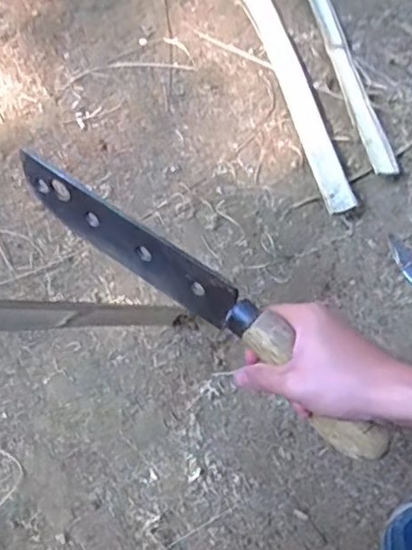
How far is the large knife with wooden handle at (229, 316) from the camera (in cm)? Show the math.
Edges: (25, 151), (387, 452)
True size ≈ 38.2 cm
Apparent size = sqrt((387 - 25)^2 + (452 - 151)^2) = 471 px
Focal length ≈ 590 px
Depth = focal length * true size / apparent size = 590 * 38.2 / 471 = 47.9 cm
